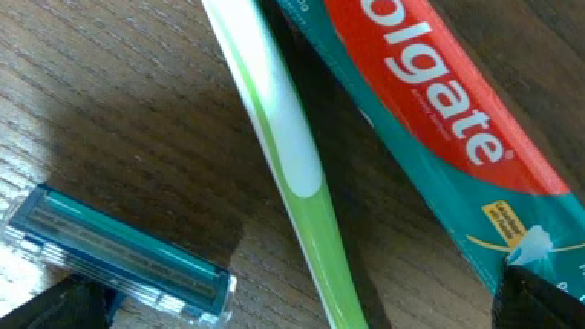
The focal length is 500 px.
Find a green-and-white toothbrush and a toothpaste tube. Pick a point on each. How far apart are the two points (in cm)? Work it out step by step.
Green-and-white toothbrush: at (250, 49), depth ≈ 9.4 cm
Toothpaste tube: at (516, 219), depth ≈ 9.6 cm
Offset across the image ≈ 6.1 cm
Depth offset = 9.6 - 9.4 = 0.2 cm
Total distance = √(offset across the image² + depth offset²) = √(6.1² + 0.2²) = 6.1 cm
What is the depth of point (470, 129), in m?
0.089
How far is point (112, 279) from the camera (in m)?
0.090
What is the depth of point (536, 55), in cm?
11.1
